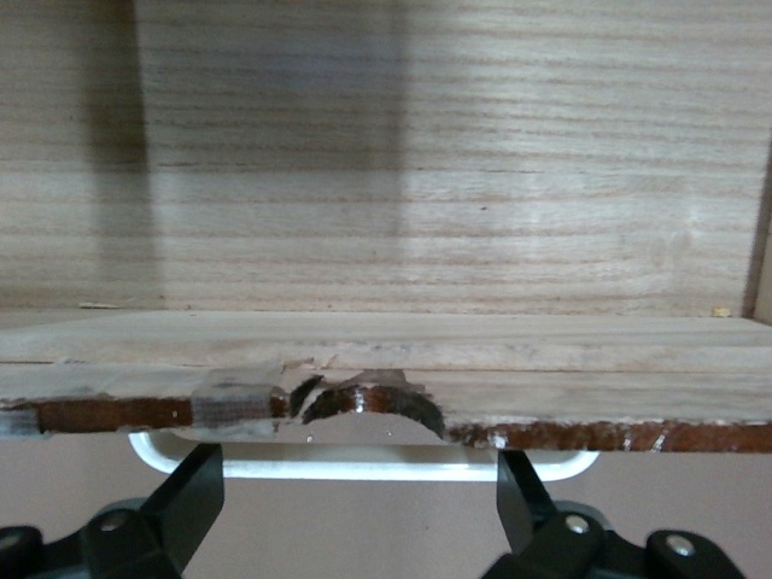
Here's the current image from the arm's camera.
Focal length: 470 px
Q: in the end effector's frame, how should the end effector translate to align with the wooden box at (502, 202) (centimetres)?
=> right 5.3 / up 9.6
Determine the axial distance between the fingertips and the wooden box. Give it in centimetres. Leave out the unit.
=> 2.1
